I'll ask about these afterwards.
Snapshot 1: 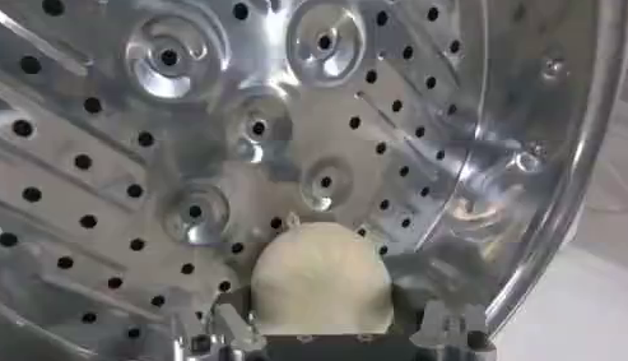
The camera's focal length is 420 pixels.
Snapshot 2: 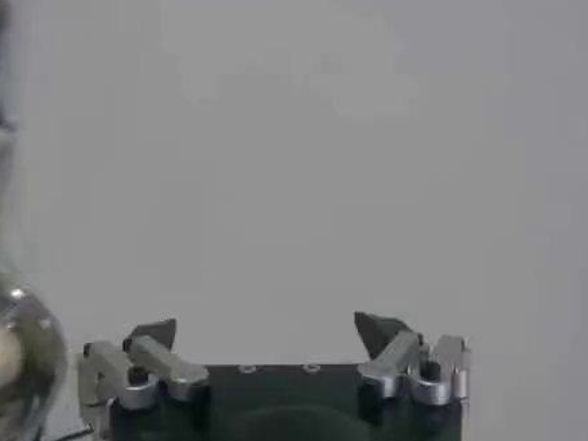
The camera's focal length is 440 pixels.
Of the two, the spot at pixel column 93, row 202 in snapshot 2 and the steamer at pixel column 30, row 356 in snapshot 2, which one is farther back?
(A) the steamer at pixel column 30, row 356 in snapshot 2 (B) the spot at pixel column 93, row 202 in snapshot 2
B
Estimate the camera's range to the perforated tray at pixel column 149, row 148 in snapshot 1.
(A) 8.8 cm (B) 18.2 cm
B
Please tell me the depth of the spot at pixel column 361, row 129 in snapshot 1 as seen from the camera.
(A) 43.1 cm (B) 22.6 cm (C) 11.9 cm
B
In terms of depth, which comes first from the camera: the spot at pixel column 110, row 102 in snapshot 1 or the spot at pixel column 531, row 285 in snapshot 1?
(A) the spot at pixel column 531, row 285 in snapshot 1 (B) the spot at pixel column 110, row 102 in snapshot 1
B
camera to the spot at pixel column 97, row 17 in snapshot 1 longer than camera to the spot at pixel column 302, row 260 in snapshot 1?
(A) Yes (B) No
B
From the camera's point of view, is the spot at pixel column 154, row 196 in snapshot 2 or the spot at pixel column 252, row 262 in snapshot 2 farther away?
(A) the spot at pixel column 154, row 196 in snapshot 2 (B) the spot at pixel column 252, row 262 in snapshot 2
A
